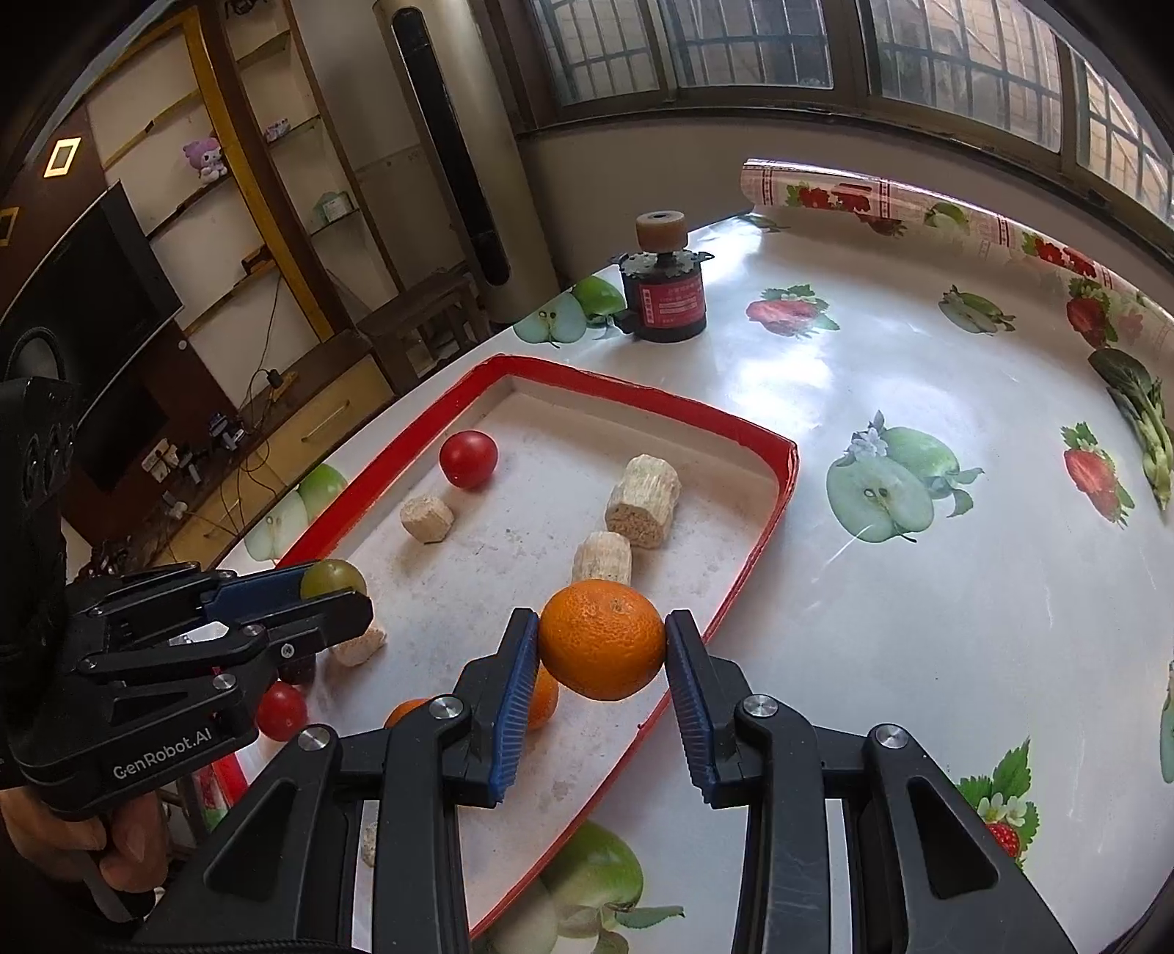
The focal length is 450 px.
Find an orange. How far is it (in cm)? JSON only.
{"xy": [601, 637], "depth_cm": 10.7}
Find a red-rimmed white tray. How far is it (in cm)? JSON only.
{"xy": [569, 428], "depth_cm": 26.4}
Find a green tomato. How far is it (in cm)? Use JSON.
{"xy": [323, 577], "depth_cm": 14.6}
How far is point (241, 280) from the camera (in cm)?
123.7
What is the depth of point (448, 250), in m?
1.74
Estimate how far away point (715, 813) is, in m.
0.13
